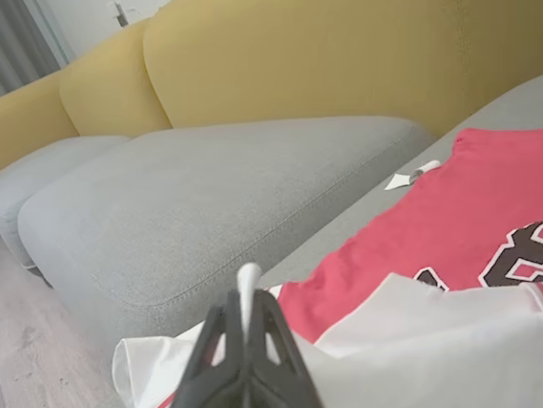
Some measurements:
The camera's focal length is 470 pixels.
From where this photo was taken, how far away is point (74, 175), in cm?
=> Looking through the camera, point (74, 175) is about 122.8 cm away.
